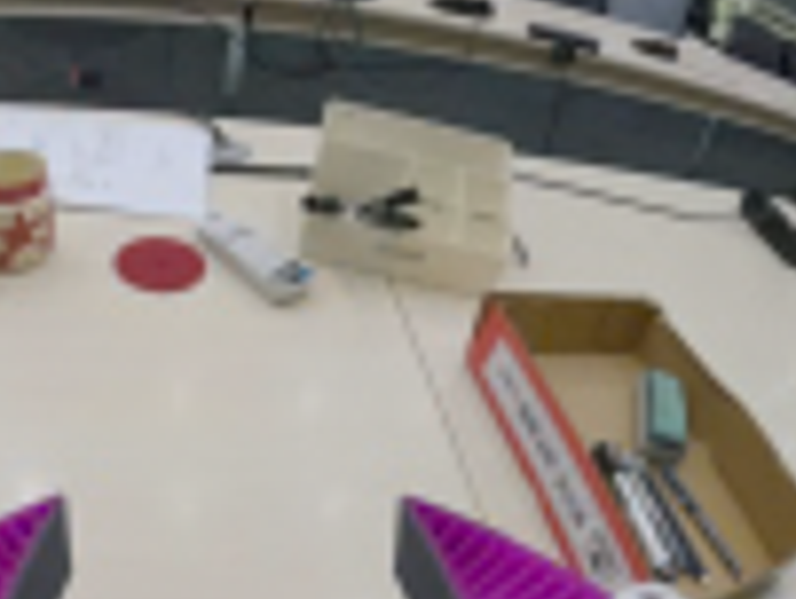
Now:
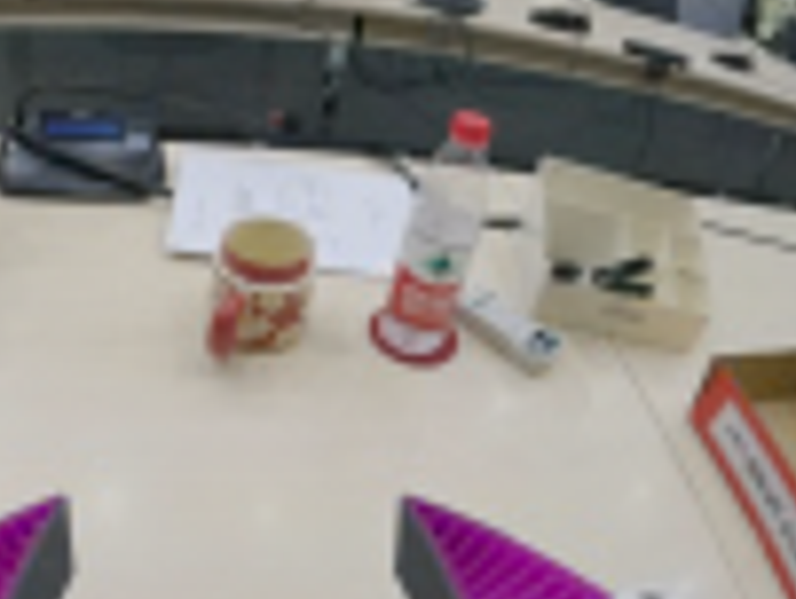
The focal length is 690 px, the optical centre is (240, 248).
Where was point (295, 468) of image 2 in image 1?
out of view
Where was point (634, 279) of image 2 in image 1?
[401, 212]
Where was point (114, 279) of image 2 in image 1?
out of view
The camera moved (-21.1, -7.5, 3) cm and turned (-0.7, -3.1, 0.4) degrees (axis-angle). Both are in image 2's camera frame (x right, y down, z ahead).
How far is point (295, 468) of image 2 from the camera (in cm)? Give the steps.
In image 1: out of view, so can't triangulate
Estimated depth ≈ 50.9 cm
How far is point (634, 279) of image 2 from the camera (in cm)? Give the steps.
In image 1: (401, 212)
Lens distortion: too large to triangulate
Estimated depth ≈ 62.6 cm
